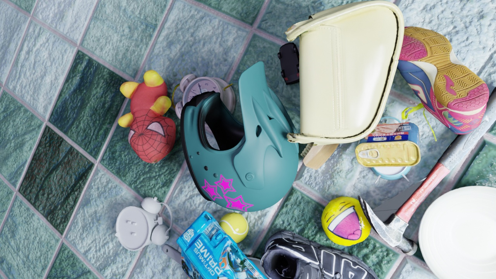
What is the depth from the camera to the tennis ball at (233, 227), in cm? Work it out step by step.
Opposite edges: (223, 215), (245, 237)
Physical size parallel to the image plane ≈ 6.6 cm
Size in the image = √((245 - 223)² + (237 - 215)²) = 31 px
Focal length ≈ 360 px
Depth = focal length × physical size / size in the image = 360 × 6.6 / 31 = 76.6 cm
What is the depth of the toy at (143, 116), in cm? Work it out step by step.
Opposite edges: (131, 81), (156, 162)
Physical size parallel to the image plane ≈ 20.5 cm
Size in the image = √((156 - 131)² + (162 - 81)²) = 85 px
Depth = focal length × physical size / size in the image = 360 × 20.5 / 85 = 86.8 cm
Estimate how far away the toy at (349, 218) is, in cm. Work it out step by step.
Opposite edges: (333, 199), (355, 244)
Physical size parallel to the image plane ≈ 9.6 cm
Size in the image = √((355 - 333)² + (244 - 199)²) = 50 px
Depth = focal length × physical size / size in the image = 360 × 9.6 / 50 = 69.1 cm
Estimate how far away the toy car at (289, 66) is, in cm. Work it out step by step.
Opposite edges: (286, 43), (293, 84)
Physical size parallel to the image plane ≈ 8.6 cm
Size in the image = √((293 - 286)² + (84 - 43)²) = 42 px
Depth = focal length × physical size / size in the image = 360 × 8.6 / 42 = 73.7 cm
